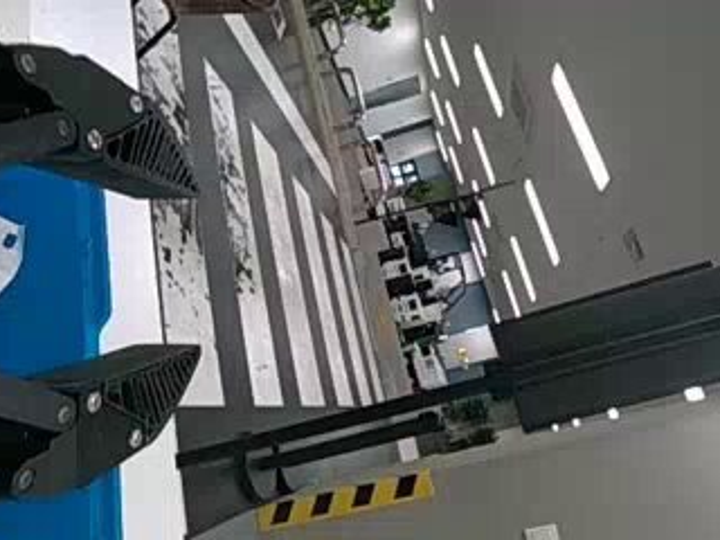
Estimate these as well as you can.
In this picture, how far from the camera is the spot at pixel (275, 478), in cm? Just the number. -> 245
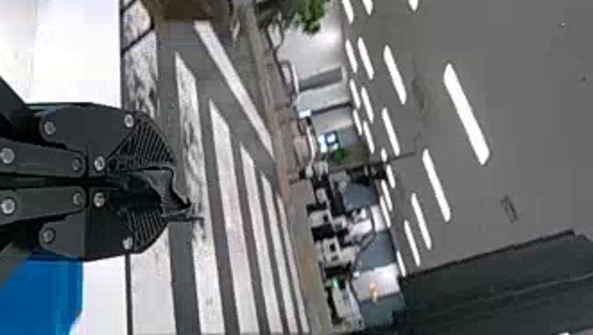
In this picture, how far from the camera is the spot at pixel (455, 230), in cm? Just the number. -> 613
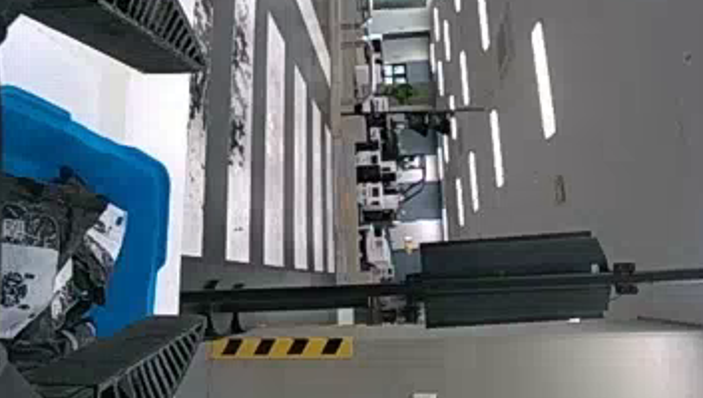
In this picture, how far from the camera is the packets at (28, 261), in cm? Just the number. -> 32
